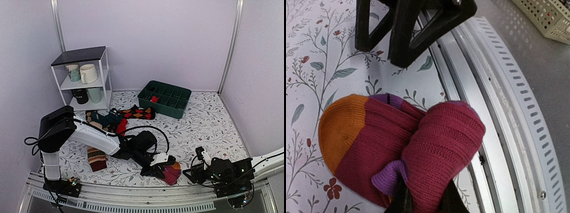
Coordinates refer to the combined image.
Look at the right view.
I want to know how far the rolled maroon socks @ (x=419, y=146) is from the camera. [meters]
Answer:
0.082
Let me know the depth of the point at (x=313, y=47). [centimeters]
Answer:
15.0
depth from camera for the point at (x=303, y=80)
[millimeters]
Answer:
129
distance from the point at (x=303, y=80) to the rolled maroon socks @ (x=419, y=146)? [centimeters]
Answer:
15.1
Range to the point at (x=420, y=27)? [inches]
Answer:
7.4
